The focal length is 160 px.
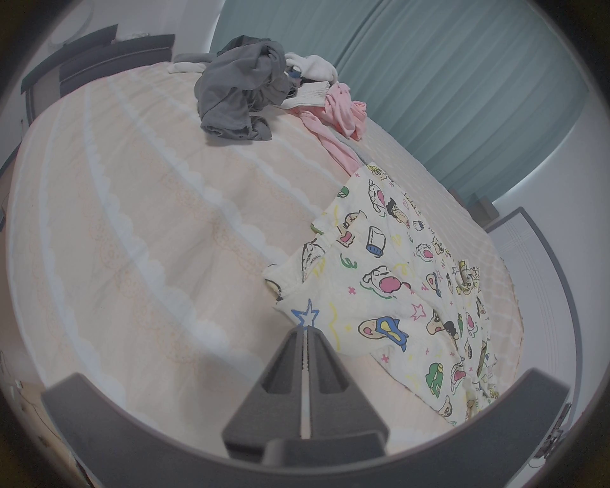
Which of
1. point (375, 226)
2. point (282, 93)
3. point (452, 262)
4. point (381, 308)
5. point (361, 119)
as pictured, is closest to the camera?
point (381, 308)

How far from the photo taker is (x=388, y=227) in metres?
0.214

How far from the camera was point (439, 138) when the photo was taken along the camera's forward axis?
0.899 metres

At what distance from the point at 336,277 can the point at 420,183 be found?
63.6cm

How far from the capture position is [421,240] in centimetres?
27.0

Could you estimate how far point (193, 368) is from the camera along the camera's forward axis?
0.235ft

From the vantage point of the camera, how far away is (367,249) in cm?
16.4

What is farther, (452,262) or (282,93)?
(452,262)

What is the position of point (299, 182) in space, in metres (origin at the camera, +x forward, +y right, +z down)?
(0.196, -0.005, -0.075)

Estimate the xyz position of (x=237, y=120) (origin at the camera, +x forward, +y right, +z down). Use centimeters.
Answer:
(16.7, -8.3, -15.3)

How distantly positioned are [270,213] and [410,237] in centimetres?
23.2

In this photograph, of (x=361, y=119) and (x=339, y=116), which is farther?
(x=361, y=119)

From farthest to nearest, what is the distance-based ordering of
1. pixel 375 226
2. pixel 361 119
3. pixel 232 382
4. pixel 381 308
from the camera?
pixel 361 119 → pixel 375 226 → pixel 381 308 → pixel 232 382

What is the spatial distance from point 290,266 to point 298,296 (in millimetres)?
23

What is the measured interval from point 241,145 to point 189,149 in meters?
0.067

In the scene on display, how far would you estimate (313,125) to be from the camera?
28.8cm

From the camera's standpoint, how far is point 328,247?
147 mm

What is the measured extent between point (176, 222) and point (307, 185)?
0.150 metres

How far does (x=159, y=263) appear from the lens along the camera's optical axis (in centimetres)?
9.1

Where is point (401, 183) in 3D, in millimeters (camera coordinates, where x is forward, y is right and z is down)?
(397, 270, -168)

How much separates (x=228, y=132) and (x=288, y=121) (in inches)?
6.88

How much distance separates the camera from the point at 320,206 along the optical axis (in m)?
0.190

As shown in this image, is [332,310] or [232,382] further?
[332,310]
